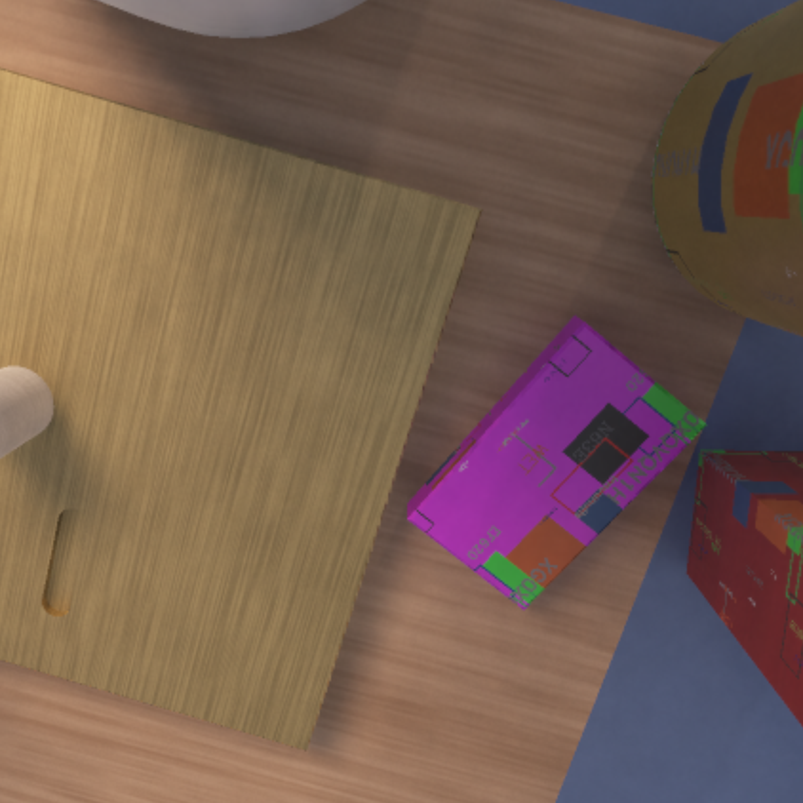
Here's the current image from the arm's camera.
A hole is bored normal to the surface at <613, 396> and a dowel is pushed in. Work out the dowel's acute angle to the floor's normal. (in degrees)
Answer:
0 deg
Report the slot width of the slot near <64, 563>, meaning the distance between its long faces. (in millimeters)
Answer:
8 millimeters
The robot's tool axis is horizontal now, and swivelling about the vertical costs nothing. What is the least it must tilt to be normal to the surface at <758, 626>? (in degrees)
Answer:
0 deg
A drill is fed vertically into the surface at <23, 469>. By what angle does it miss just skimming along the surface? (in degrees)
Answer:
90 deg
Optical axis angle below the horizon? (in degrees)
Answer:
77 deg
